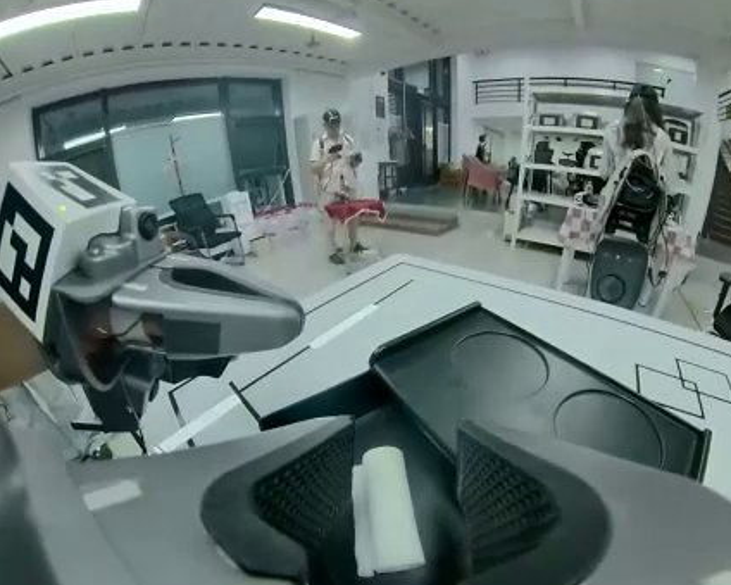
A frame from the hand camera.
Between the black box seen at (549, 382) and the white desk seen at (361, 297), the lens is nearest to the black box.
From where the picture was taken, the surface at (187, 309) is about 0.4 ft away.
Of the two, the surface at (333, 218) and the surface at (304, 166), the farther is the surface at (304, 166).
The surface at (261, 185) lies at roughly 13.8 ft from the camera.
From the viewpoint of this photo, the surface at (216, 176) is 11.8 ft away.
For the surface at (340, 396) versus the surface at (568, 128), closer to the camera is the surface at (340, 396).
